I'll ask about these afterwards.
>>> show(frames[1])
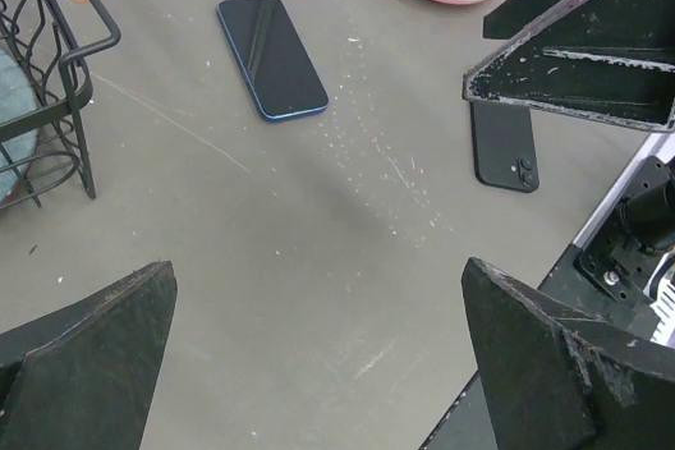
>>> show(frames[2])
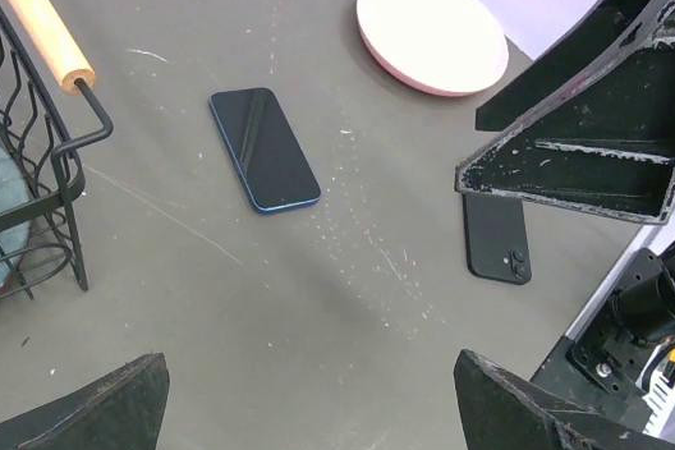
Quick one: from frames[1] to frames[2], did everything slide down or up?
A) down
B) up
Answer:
A) down
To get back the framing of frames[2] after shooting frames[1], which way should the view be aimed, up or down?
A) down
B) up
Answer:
B) up
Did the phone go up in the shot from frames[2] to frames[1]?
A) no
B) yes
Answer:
B) yes
